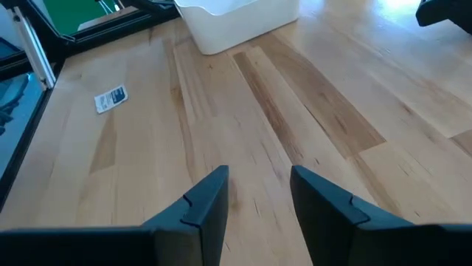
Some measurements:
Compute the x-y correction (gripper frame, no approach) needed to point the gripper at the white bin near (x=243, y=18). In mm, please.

left: 7, then up: 93

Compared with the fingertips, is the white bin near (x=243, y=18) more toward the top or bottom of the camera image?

top

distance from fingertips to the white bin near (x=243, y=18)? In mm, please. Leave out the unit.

312

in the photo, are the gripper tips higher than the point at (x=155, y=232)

yes

